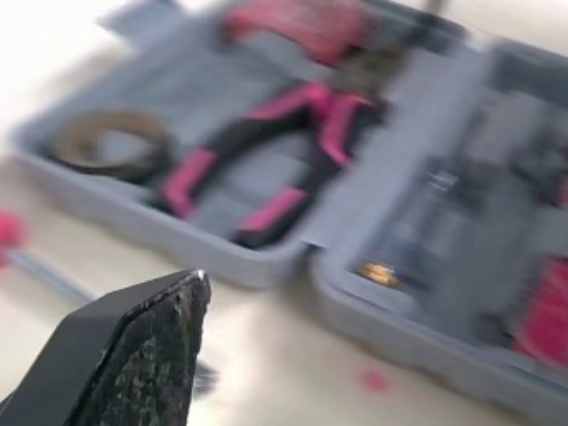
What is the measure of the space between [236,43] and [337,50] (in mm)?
49

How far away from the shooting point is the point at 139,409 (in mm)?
77

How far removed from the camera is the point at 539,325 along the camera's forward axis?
19.3cm

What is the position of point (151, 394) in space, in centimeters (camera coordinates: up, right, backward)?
(-2.1, -1.5, -8.1)

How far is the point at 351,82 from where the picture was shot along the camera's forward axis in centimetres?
29.2

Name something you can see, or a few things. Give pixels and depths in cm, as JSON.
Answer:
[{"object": "red tape measure", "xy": [296, 14], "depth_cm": 33.7}]

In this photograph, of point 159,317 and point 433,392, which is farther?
point 433,392

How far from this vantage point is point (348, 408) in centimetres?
19.4

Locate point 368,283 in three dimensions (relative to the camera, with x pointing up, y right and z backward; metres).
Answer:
(-0.022, 0.027, -0.206)

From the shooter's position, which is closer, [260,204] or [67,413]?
[67,413]

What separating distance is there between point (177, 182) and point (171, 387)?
6.14 inches

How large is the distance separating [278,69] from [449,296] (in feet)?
0.477

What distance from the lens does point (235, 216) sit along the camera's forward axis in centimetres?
23.2

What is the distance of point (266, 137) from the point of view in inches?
10.46

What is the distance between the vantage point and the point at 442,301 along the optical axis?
0.678 feet

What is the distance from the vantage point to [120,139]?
26.2 cm

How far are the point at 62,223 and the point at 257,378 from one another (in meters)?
0.095

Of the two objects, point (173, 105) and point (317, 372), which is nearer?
point (317, 372)
